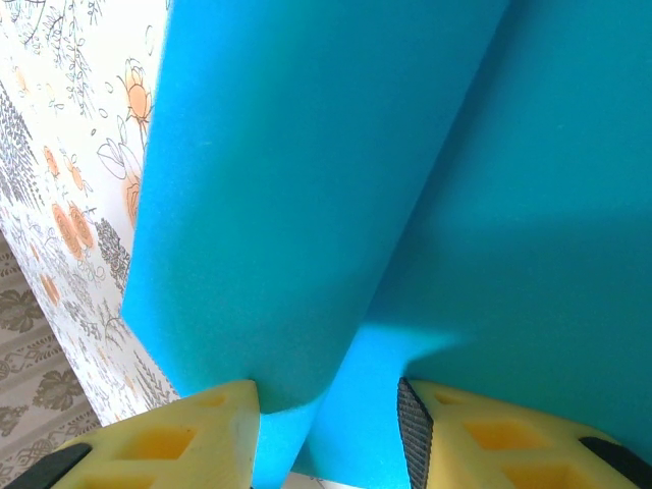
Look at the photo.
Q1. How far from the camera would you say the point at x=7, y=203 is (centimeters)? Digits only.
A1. 39.5

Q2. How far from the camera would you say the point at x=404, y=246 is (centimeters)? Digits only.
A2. 7.3

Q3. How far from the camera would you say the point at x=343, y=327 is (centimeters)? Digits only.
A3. 8.1

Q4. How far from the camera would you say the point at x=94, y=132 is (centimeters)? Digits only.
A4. 16.5

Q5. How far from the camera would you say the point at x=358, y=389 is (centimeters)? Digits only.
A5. 9.8

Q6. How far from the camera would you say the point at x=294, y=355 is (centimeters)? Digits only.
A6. 8.6

